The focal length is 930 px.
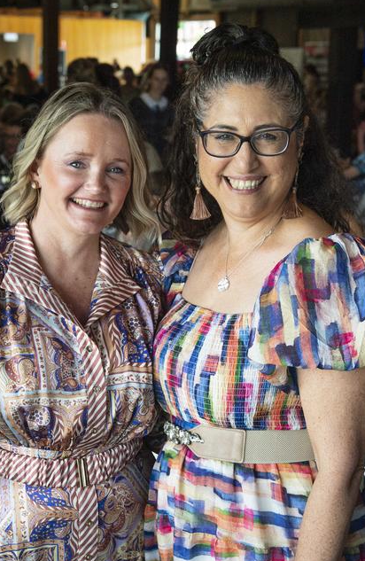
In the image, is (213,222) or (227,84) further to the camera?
(213,222)

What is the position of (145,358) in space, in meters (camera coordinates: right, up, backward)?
(-0.07, -0.14, -1.69)

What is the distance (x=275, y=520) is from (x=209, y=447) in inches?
6.4

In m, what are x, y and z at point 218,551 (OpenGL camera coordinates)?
(0.06, -0.46, -1.57)

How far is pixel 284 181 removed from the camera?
5.38ft

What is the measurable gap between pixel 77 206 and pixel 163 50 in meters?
8.66

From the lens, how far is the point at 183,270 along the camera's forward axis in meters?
1.86

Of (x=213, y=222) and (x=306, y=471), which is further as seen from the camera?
(x=213, y=222)

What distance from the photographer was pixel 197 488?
5.25ft

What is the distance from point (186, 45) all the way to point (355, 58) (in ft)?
38.9

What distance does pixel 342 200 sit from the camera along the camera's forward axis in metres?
1.75

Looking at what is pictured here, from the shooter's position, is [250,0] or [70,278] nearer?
[70,278]

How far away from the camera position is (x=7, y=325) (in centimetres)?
159

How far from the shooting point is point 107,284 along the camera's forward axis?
1.74m

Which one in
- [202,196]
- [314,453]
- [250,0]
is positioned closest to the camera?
[314,453]

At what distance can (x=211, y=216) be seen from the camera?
191 cm

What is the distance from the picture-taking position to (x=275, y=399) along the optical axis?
1533mm

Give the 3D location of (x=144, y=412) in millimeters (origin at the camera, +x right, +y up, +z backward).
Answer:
(-68, -239, -1676)

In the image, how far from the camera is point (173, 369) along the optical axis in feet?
5.38

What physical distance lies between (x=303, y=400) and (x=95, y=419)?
0.37 meters

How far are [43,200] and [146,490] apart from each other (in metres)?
0.57

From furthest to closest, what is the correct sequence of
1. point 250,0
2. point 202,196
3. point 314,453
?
1. point 250,0
2. point 202,196
3. point 314,453

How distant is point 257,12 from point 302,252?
1781 cm
